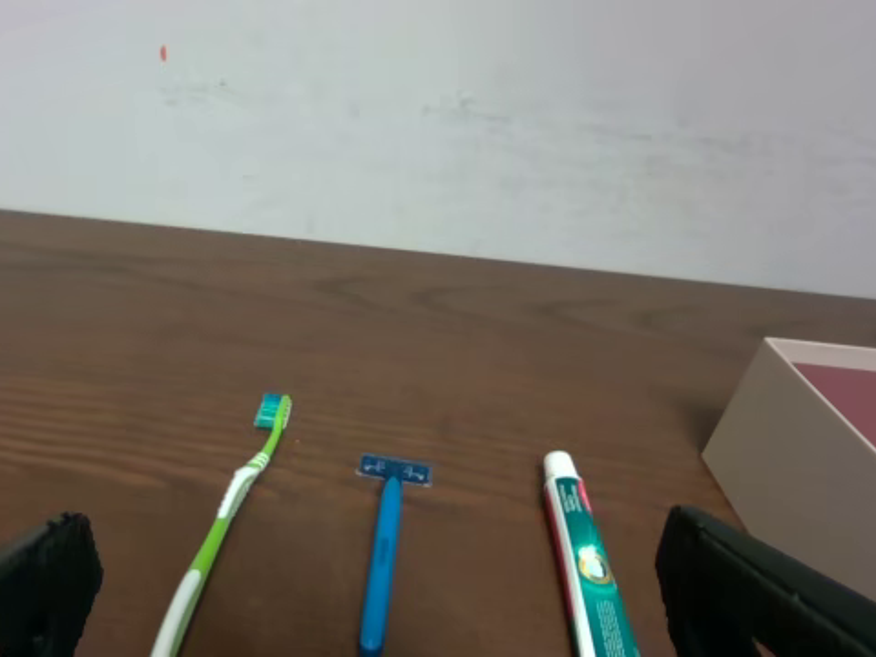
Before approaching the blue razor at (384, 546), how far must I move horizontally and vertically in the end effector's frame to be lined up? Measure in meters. right 0.009 meters, down 0.142 meters
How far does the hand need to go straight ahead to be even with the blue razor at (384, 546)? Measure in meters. roughly 0.135 meters
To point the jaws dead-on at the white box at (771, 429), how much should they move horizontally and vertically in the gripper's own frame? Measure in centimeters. right 22.2 centimeters, down 11.7 centimeters
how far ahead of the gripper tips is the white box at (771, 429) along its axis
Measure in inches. roughly 7.6 inches
